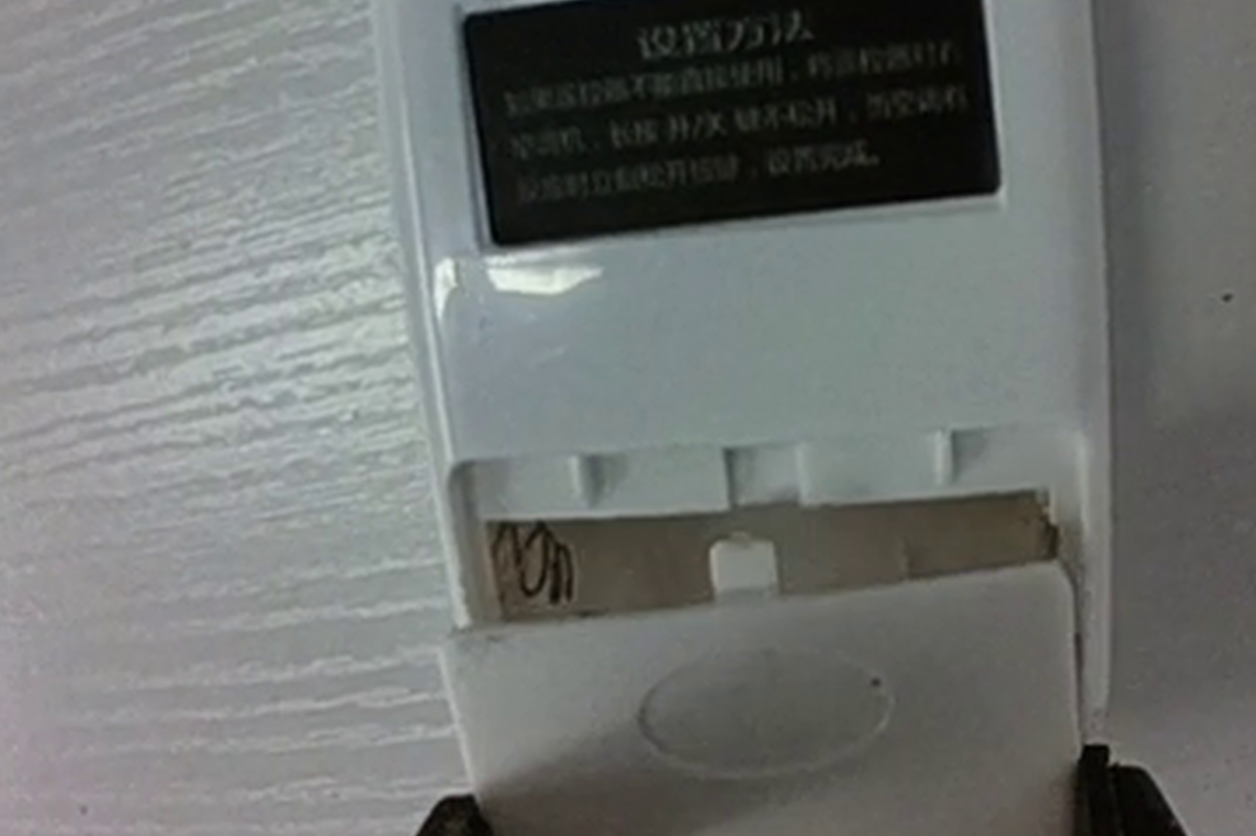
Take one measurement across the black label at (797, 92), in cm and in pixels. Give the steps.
Real size ≈ 3.6 cm
Endpoints: (477, 128), (988, 72)
Size in the image = √((988 − 477)² + (128 − 72)²) = 514 px
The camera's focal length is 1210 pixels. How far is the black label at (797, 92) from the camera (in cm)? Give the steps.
Distance = focal length × real size / size in the image = 1210 × 3.6 / 514 = 8.5 cm
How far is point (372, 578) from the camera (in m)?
0.110
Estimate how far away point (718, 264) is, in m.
0.083
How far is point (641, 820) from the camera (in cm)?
8.5
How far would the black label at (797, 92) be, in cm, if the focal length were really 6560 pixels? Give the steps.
Distance = focal length × real size / size in the image = 6560 × 3.6 / 514 = 45.9 cm
